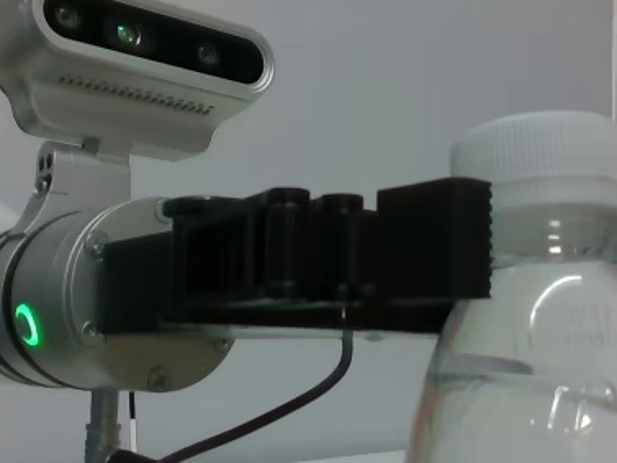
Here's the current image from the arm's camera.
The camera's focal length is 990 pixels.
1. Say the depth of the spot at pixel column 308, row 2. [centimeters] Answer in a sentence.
The range from the camera to the spot at pixel column 308, row 2 is 75.2 cm.
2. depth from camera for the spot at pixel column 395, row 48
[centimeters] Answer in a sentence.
The spot at pixel column 395, row 48 appears at a camera distance of 77.0 cm.
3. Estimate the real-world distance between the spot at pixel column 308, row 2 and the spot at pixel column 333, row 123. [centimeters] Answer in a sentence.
The distance separating the spot at pixel column 308, row 2 and the spot at pixel column 333, row 123 is roughly 9.1 cm.
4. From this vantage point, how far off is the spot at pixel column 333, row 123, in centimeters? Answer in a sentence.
The spot at pixel column 333, row 123 sits 76.4 cm from the camera.
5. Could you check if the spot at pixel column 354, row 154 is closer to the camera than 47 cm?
No
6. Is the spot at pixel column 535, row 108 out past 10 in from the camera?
Yes
